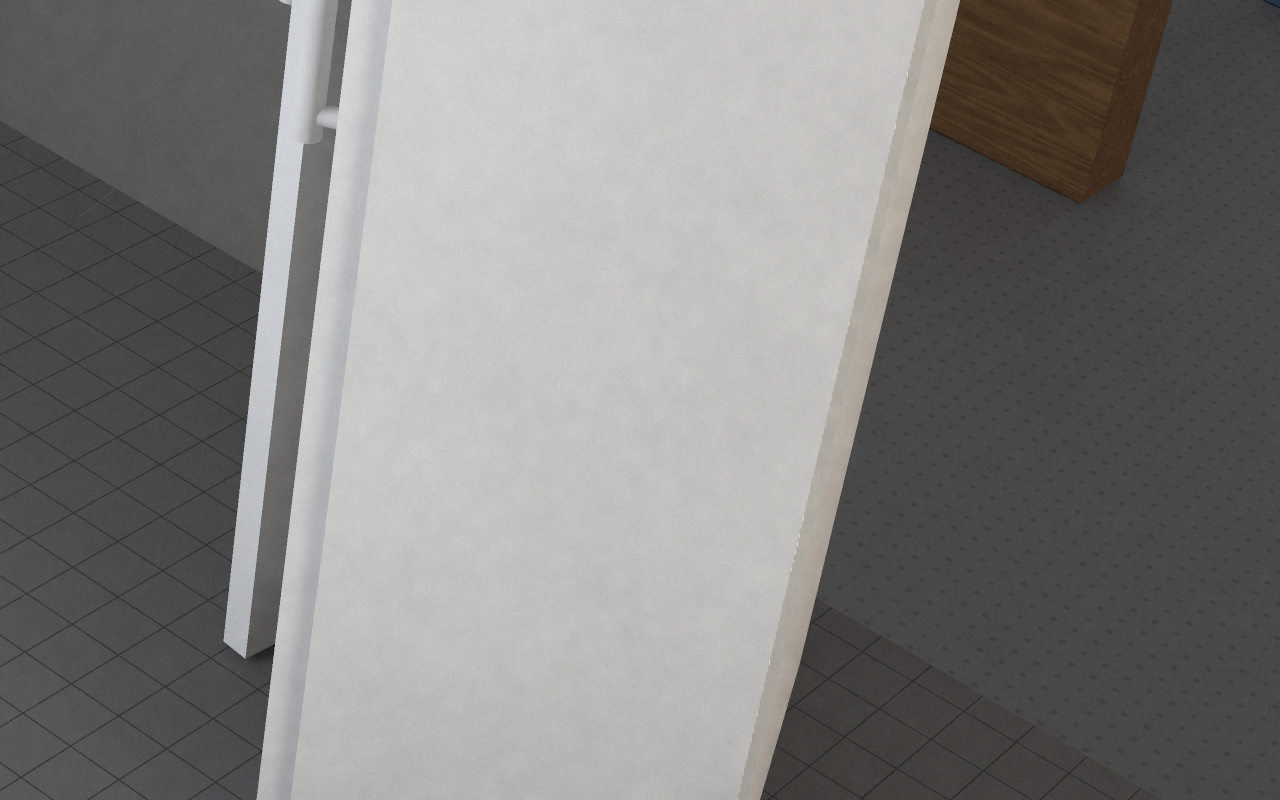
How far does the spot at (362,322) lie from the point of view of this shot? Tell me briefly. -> Estimated at 104.9 cm.
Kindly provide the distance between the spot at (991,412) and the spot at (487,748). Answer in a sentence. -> The distance is about 196.9 cm.
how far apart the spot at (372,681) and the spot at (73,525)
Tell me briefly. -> Approximately 29.2 cm.
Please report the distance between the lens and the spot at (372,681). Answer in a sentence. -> It's about 113.1 cm away.
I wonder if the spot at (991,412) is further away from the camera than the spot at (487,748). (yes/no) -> Yes.
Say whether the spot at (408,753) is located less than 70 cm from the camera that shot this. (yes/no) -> No.
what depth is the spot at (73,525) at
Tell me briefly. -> About 137.7 cm.
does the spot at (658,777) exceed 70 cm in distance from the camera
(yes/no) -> Yes.
